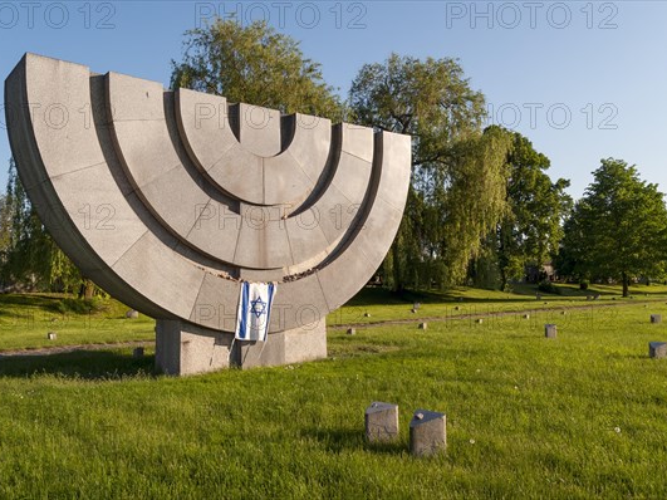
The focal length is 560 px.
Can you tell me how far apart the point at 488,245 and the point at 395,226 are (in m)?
24.3

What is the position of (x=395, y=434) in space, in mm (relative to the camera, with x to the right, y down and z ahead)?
(523, 1567, 4821)

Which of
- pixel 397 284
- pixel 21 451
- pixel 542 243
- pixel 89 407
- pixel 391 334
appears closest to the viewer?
pixel 21 451

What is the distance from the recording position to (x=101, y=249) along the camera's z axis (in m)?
7.27

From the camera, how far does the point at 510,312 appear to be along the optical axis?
895 inches

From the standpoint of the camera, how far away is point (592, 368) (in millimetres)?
8288

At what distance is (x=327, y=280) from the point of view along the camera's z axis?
980cm

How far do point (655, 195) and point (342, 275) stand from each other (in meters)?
41.7

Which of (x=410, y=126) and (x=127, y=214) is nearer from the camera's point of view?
(x=127, y=214)

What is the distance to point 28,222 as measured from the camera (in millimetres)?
22583

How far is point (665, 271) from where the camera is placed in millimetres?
40007

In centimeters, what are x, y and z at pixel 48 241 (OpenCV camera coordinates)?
(-1125, -32, 2196)

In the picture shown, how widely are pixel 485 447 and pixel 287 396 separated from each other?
2.61 metres

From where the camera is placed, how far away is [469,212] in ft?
89.8

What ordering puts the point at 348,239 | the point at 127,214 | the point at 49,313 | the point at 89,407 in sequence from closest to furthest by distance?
1. the point at 89,407
2. the point at 127,214
3. the point at 348,239
4. the point at 49,313

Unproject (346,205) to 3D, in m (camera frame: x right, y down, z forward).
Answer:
(0.23, -0.81, 10.29)

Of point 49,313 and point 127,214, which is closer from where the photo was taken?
point 127,214

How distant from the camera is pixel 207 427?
530cm

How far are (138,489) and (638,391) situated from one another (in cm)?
571

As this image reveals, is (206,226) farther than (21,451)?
Yes

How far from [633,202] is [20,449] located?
1720 inches

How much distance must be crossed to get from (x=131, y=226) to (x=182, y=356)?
2.03 metres

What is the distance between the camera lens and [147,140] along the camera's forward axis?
25.9 feet
